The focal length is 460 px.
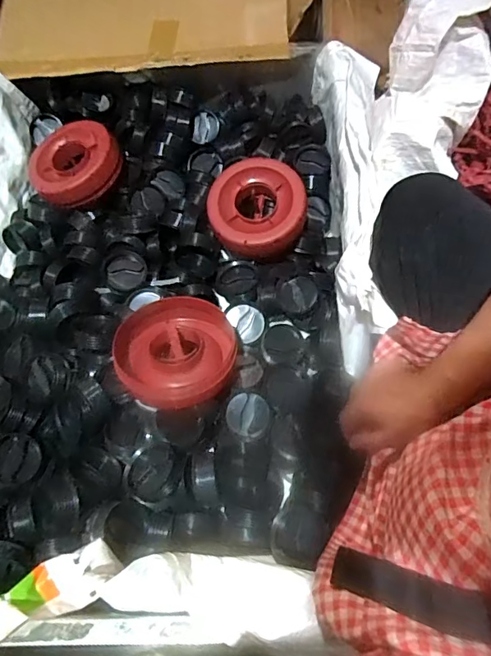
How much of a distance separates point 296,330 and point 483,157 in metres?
0.35

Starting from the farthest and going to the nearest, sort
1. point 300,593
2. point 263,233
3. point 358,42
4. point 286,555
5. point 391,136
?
point 358,42 > point 263,233 > point 391,136 > point 286,555 > point 300,593

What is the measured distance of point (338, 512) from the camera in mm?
575

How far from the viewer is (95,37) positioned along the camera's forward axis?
94.6 cm

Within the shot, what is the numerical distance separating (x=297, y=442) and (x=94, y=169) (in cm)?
54.1

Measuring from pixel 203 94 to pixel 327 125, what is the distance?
0.25 m

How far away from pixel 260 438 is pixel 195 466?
9.6cm

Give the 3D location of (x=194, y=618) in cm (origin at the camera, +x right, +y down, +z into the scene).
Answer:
(-4.6, 26.2, 41.2)

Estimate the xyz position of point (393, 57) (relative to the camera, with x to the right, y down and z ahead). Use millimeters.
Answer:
(207, -378, 638)

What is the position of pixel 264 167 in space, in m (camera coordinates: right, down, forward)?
(0.031, -0.260, 0.739)

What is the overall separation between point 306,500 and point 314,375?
0.18 meters

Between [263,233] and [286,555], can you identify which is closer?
[286,555]

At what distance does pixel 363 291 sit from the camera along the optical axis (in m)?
0.55

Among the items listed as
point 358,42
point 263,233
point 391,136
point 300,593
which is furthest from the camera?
point 358,42

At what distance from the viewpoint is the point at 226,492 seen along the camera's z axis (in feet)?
1.86

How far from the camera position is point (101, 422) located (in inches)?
24.45

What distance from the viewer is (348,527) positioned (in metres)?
0.52

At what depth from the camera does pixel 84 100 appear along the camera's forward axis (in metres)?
0.86

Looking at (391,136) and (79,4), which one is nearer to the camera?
(391,136)

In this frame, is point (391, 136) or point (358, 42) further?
point (358, 42)

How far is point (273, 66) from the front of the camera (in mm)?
843

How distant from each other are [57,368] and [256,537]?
35.4 centimetres

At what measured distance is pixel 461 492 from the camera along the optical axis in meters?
0.36
